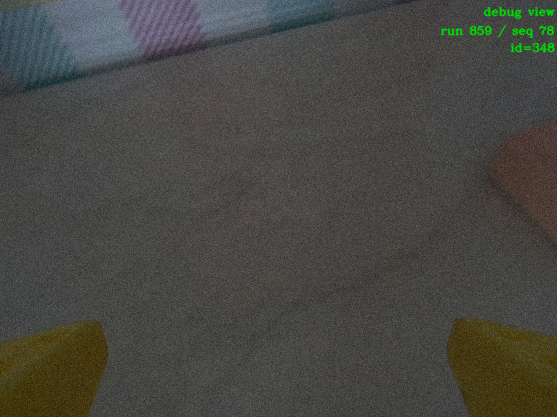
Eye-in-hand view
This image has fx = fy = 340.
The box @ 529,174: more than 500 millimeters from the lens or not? No.
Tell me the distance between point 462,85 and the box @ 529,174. 140 millimeters.
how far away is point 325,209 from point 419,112 140 millimeters.
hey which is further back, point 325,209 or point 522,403 Point 325,209.
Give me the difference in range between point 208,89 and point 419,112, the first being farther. 69 millimeters.
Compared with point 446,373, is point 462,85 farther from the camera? Yes.
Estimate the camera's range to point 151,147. 342 millimeters.
